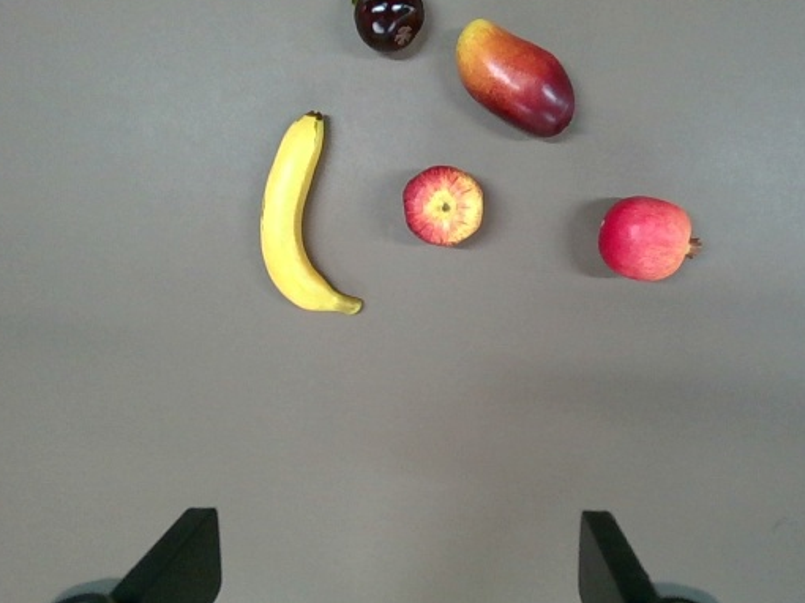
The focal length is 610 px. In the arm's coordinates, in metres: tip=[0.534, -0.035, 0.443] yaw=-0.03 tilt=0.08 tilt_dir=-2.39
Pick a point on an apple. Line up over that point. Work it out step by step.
Apple: at (445, 205)
Where the gripper would land: (453, 309)
Error right in the image ≈ -0.003 m
Error up in the image ≈ 0.100 m
Image right, in the arm's axes = (cos(yaw), sin(yaw)) = (cos(-0.03), sin(-0.03)) = (1.000, -0.030)
Image up, in the arm's axes = (-sin(yaw), cos(yaw)) = (0.030, 1.000)
Move = error right × image right + error up × image up = -0.003 × (1.000, -0.030) + 0.100 × (0.030, 1.000) = (0.000, 0.100) m
Goal = tip + move = (0.534, -0.035) + (0.000, 0.100) = (0.534, 0.065) m
Length of the move = √(0.000² + 0.100²) = 0.100 m
Lined up to begin with (within 0.02 m)? 0.100 ≥ 0.02, so no
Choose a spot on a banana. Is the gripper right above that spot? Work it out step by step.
Banana: at (294, 218)
Where the gripper would land: (453, 309)
Error right in the image ≈ -0.146 m
Error up in the image ≈ 0.092 m
Image right, in the arm's axes = (cos(yaw), sin(yaw)) = (cos(-0.03), sin(-0.03)) = (1.000, -0.030)
Image up, in the arm's axes = (-sin(yaw), cos(yaw)) = (0.030, 1.000)
Move = error right × image right + error up × image up = -0.146 × (1.000, -0.030) + 0.092 × (0.030, 1.000) = (-0.143, 0.096) m
Goal = tip + move = (0.534, -0.035) + (-0.143, 0.096) = (0.391, 0.061) m
Length of the move = √((-0.143)² + 0.096²) = 0.172 m
Lined up (within 0.02 m)? 0.172 ≥ 0.02, so no
